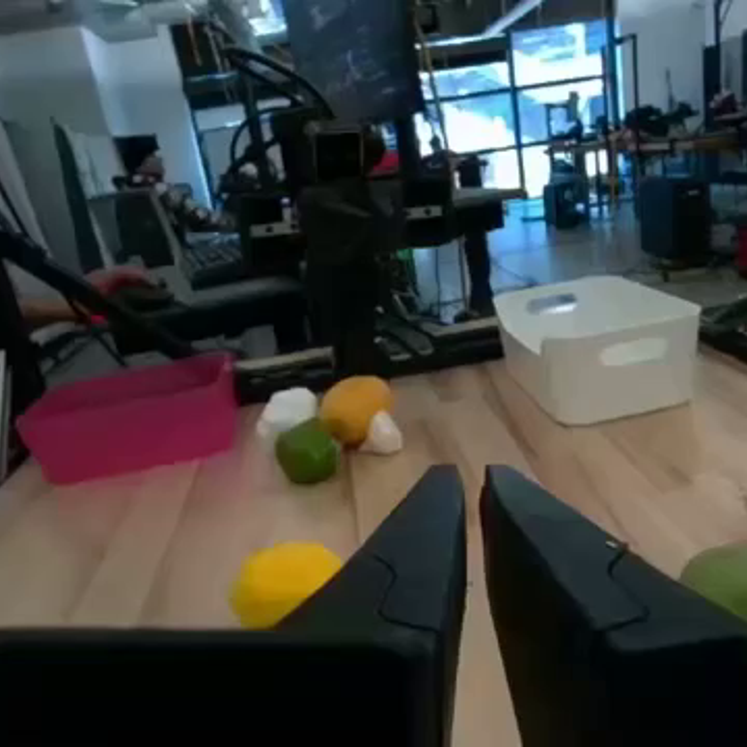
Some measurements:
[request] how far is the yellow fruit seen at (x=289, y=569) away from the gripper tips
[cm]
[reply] I estimate 27.2 cm.
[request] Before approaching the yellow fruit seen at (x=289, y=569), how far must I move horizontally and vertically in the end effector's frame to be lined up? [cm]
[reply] The gripper should go 7.7 cm to the left and 16.4 cm down.
